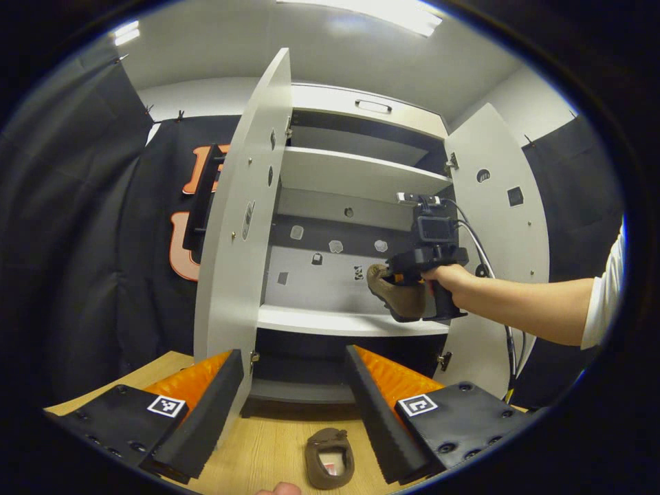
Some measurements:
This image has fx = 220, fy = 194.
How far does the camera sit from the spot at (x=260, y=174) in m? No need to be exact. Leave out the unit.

0.29

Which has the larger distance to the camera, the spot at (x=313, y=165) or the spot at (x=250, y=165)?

spot at (x=313, y=165)

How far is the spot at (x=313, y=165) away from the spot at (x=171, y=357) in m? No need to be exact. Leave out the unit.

1.01

